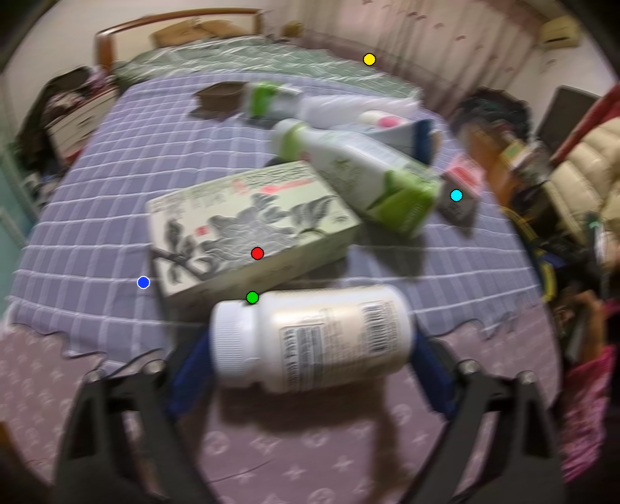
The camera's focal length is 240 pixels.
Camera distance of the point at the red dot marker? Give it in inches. Around 4.6 in.
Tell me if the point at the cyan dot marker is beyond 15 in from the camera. No.
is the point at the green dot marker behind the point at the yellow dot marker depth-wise No.
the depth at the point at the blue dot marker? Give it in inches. Around 4.8 in.
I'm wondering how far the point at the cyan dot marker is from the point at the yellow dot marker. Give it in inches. Around 119.5 in.
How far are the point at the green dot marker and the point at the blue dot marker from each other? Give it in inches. Around 2.8 in.
